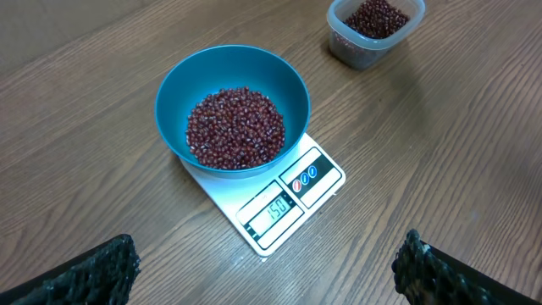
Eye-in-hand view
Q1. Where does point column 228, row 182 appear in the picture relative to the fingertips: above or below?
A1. above

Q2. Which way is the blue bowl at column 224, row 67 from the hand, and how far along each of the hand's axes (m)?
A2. left: 0.061, up: 0.016, forward: 0.295

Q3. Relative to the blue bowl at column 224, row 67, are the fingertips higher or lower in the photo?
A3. lower

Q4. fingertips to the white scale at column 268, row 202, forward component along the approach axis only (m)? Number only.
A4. 0.205

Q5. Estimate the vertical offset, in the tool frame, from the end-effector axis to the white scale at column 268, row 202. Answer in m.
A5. down: 0.129

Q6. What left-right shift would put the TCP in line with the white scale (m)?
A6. left: 0.005

